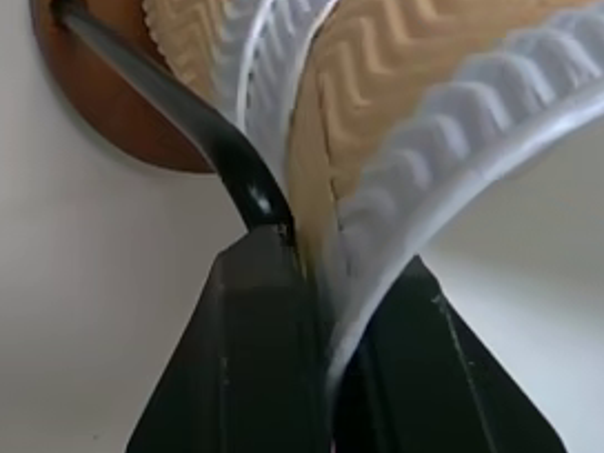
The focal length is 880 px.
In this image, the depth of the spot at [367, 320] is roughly 7.4 centimeters.
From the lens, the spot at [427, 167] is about 7.4 centimeters away.
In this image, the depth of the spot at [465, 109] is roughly 7.5 centimeters.
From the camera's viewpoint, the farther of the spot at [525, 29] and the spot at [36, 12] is the spot at [36, 12].
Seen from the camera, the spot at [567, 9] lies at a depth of 8.2 centimeters.
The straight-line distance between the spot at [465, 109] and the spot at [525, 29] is 1.2 centimeters.
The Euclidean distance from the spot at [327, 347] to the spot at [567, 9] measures 3.8 centimeters.
